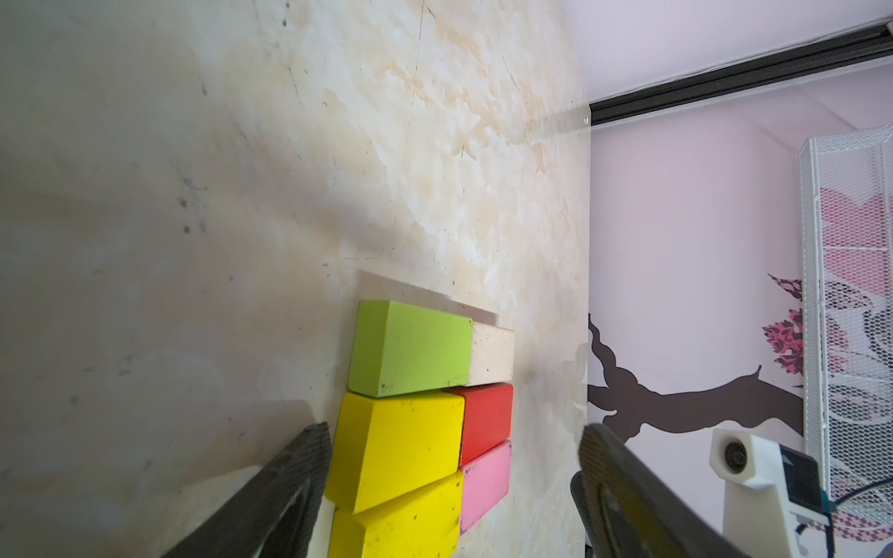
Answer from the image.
Only counting the approach direction, the pink block at (485, 485) is forward of the fingertip plane by thirty-three millimetres.
Only counting the approach direction, the green block at (410, 342) is forward of the fingertip plane by twenty-four millimetres.
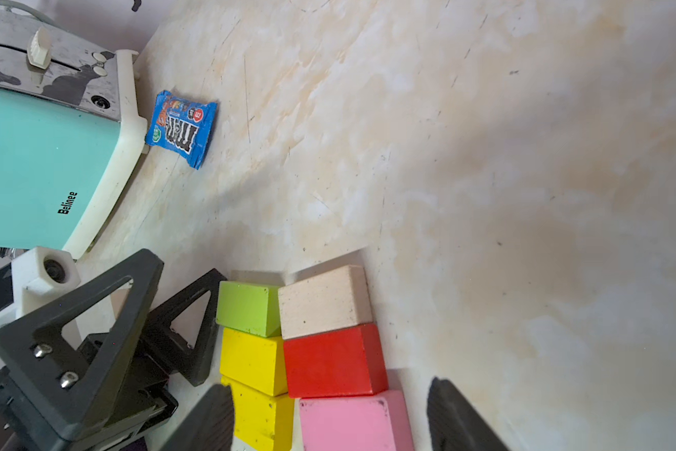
Only counting the approach direction, the pink block at (356, 430) is forward of the fingertip plane by forty-four millimetres.
Only counting the approach direction, the red block at (335, 362) is forward of the fingertip plane by sixty-eight millimetres.
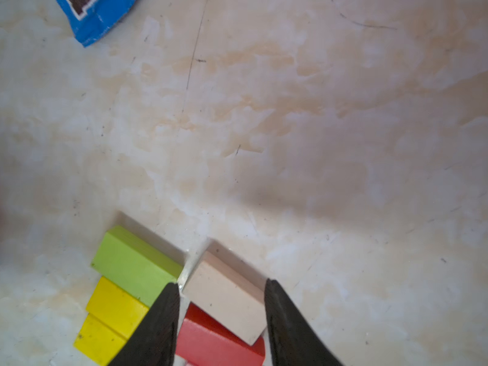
Only counting the approach direction, the tan block at (217, 288) is forward of the fingertip plane by thirty-three millimetres.
Only counting the approach direction, the red block at (208, 346) is forward of the fingertip plane by seventeen millimetres.
